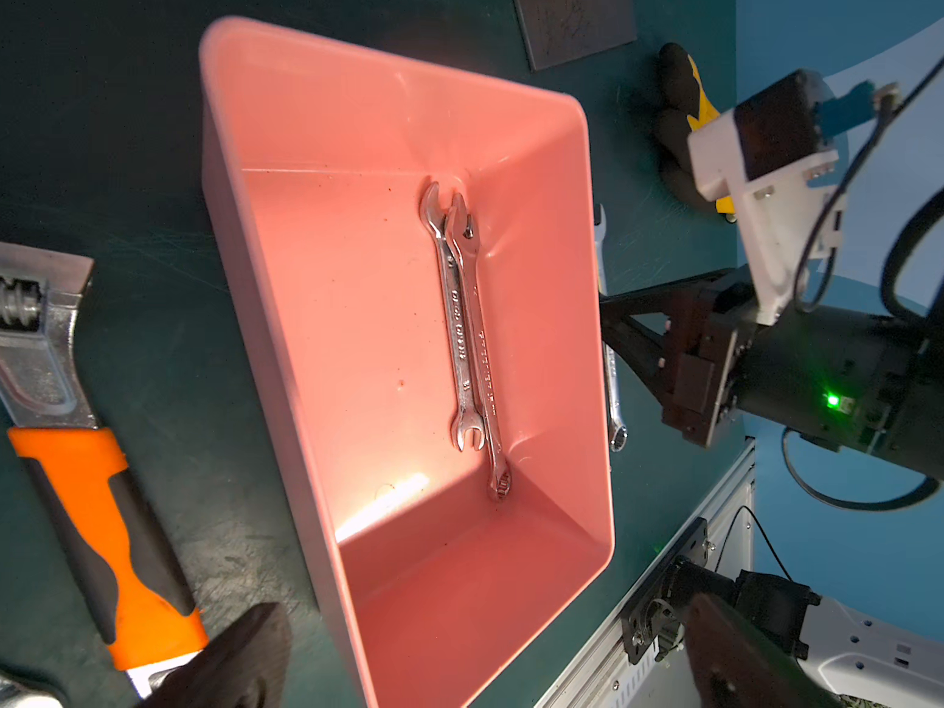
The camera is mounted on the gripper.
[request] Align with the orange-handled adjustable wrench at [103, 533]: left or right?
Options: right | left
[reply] left
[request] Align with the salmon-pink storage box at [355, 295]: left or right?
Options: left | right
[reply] left
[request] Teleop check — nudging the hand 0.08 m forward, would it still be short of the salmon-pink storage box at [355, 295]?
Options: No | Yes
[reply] Yes
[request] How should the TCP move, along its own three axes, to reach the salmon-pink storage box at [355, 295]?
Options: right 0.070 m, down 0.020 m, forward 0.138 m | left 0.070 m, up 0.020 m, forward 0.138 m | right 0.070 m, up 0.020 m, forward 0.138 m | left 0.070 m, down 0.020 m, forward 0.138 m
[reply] left 0.070 m, up 0.020 m, forward 0.138 m
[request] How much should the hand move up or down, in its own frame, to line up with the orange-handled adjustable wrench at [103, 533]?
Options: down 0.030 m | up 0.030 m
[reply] down 0.030 m
